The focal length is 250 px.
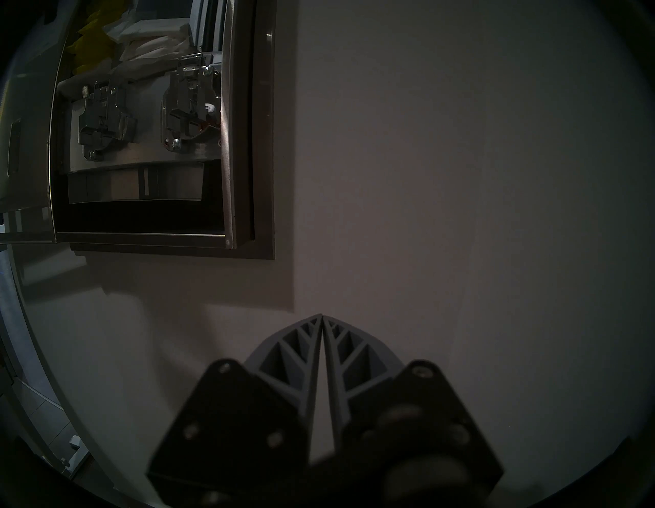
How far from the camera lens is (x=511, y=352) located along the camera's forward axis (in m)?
0.322

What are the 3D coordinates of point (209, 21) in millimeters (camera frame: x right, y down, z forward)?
(-127, -257, 225)

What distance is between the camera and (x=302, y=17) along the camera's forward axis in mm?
245

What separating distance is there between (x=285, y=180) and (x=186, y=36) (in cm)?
19.7

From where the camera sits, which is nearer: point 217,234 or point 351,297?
point 217,234

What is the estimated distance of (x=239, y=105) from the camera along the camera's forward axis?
0.791ft

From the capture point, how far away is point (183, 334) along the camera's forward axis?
35.3 centimetres

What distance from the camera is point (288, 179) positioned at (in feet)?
0.954

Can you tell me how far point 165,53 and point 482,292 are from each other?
468 mm

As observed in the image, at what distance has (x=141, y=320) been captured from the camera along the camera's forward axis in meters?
0.353

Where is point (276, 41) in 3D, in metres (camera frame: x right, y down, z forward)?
(-0.053, -0.243, 0.254)

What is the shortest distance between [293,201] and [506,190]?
0.849ft

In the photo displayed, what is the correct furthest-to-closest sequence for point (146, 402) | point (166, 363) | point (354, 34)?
point (146, 402), point (166, 363), point (354, 34)

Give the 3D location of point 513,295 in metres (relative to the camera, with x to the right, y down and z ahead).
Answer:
(0.254, 0.058, 0.304)

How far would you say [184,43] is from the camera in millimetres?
220

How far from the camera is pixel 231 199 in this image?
24.4cm

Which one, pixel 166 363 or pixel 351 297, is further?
pixel 166 363

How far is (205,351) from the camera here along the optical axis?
358 millimetres

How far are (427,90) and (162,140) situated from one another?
0.970 ft

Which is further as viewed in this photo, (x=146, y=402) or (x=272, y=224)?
(x=146, y=402)

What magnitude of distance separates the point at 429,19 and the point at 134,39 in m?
0.343

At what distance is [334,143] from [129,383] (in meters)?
0.530

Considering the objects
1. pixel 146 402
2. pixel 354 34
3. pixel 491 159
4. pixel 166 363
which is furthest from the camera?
pixel 146 402
